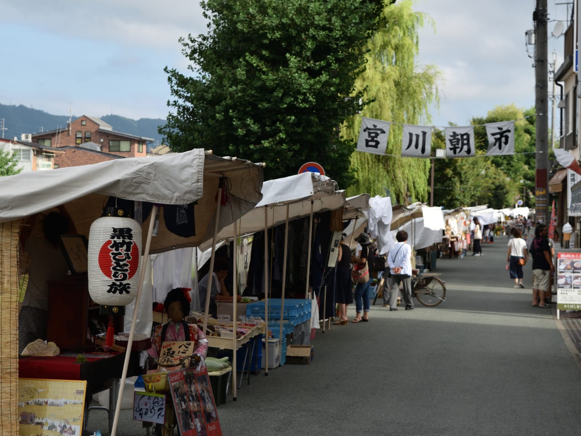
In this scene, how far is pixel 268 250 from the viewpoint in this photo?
13.2 m

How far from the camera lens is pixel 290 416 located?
874cm

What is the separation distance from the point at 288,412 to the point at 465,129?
52.1ft

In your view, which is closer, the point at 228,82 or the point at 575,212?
the point at 575,212

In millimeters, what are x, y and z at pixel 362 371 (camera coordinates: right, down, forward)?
(1041, 2210, 11575)

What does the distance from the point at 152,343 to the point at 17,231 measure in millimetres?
1881

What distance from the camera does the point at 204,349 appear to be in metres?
7.99

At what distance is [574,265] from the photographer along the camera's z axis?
1753 centimetres

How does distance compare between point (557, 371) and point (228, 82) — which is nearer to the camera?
point (557, 371)

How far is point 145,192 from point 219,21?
14.2m

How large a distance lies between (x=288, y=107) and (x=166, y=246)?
1021cm

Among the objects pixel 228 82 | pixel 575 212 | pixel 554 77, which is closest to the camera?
pixel 575 212

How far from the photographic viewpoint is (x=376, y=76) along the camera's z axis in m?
31.2

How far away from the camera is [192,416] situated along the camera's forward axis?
748 centimetres

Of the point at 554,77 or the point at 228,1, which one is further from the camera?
the point at 554,77

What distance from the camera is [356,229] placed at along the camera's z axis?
19679mm

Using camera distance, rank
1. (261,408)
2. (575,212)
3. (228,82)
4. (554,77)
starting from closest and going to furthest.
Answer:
(261,408) < (575,212) < (228,82) < (554,77)

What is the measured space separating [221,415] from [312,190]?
2.85 m

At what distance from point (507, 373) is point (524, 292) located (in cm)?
1365

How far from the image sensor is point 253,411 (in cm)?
905

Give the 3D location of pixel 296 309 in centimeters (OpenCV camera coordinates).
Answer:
(9, 142, 1252)

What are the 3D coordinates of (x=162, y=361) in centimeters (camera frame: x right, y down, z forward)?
(-124, 139, 777)

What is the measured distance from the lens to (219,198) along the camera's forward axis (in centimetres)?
894
